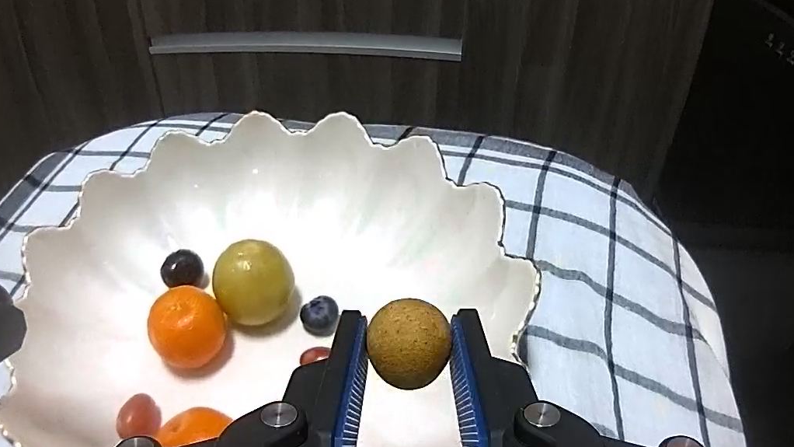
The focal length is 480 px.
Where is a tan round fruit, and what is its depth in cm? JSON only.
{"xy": [407, 333], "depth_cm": 10.7}
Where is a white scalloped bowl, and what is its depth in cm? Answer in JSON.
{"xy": [372, 225], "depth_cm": 30.3}
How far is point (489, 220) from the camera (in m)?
0.254
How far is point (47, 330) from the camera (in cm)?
20.0
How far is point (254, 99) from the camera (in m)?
0.839
